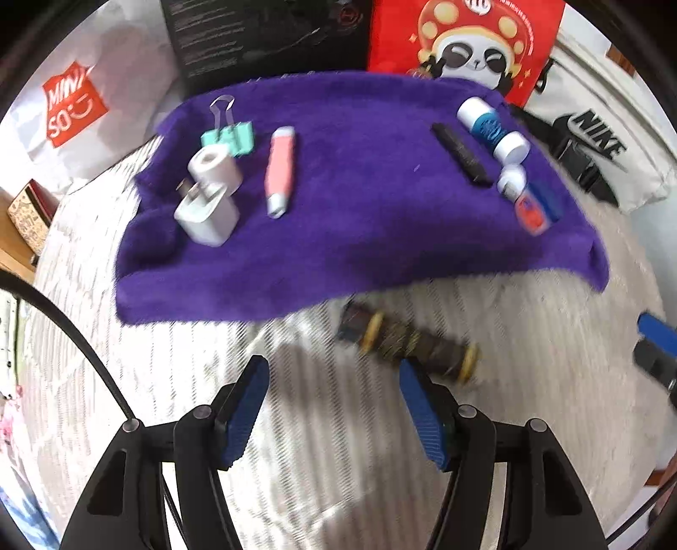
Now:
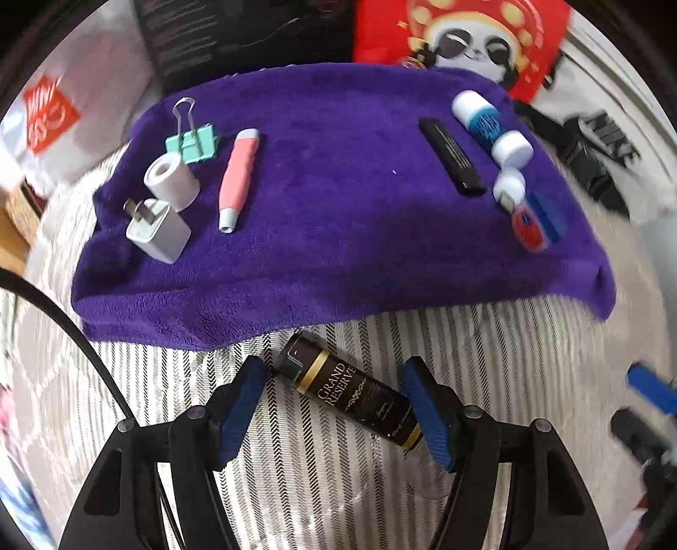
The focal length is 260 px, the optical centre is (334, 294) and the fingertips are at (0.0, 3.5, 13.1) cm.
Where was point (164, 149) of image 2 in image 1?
[200, 143]
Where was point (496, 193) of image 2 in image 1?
[500, 185]
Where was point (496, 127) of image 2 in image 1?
[498, 130]
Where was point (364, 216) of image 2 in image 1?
[392, 204]
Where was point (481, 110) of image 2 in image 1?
[484, 115]
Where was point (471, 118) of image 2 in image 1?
[475, 122]
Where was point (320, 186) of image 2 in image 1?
[352, 179]
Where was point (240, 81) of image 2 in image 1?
[263, 86]
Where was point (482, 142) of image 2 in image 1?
[484, 143]
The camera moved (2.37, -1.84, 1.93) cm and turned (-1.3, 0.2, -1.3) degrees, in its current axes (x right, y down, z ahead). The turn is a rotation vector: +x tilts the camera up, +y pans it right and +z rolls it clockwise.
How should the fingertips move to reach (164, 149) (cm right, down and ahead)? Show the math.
Match in image 1: (200, 143)
Lens distortion: too large to triangulate
Estimated depth: about 15.6 cm
Right of the camera: about -14.0 cm
Down from the camera: about -11.9 cm
From the fingertips = (right, down, depth) - fingertips = (-14.0, -11.9, 15.6) - (0.0, 3.5, 13.1) = (-14.0, -15.4, 2.5) cm
If I closed now, would that point be between the fingertips? no
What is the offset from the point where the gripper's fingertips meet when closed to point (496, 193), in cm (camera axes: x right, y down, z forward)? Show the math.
Match in image 1: (500, 185)
Lens distortion: too large to triangulate
Estimated depth: about 14.4 cm
Right of the camera: about 11.2 cm
Down from the camera: about -7.0 cm
From the fingertips = (right, down, depth) - fingertips = (11.2, -7.0, 14.4) - (0.0, 3.5, 13.1) = (11.2, -10.5, 1.3) cm
If I closed now, would that point be between the fingertips? no
